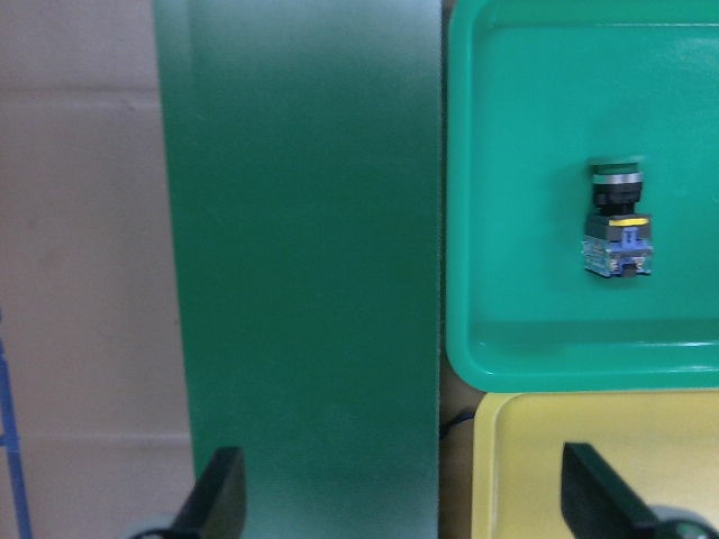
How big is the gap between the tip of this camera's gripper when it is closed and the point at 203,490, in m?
0.06

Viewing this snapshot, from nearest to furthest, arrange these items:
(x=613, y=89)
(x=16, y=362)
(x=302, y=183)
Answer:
(x=302, y=183) < (x=613, y=89) < (x=16, y=362)

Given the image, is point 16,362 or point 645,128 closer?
point 645,128

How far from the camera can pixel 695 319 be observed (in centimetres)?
37.2

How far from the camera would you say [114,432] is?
38.7 centimetres

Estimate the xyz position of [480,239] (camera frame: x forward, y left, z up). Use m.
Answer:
(0.361, -0.079, 0.018)

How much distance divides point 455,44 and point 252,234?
165 millimetres

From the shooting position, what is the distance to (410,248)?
29.1cm

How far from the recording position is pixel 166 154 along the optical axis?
0.911 ft

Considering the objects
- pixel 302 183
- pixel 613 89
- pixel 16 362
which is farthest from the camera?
pixel 16 362

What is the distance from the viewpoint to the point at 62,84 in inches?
13.41

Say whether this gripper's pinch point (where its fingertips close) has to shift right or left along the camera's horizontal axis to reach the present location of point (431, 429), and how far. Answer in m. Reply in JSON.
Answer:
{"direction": "right", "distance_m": 0.029}

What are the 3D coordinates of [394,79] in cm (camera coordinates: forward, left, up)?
(27.3, -1.5, 9.8)

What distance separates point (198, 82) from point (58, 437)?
0.952 ft

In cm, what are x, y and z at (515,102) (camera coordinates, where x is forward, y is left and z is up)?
(34.5, -9.9, 10.9)

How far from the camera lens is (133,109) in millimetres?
345

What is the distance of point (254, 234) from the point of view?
287 millimetres

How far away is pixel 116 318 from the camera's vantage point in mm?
371

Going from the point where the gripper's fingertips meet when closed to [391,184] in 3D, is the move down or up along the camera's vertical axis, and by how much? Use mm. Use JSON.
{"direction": "up", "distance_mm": 105}

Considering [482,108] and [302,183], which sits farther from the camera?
[482,108]

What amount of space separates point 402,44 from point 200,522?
9.46 inches

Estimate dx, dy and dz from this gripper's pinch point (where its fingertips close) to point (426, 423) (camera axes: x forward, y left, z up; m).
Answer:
(0.152, -0.025, -0.035)

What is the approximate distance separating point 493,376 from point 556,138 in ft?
0.55

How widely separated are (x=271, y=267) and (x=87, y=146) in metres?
0.17

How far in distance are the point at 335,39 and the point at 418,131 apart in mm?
64

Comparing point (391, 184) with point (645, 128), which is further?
point (645, 128)

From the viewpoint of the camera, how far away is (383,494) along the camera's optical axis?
0.32 m
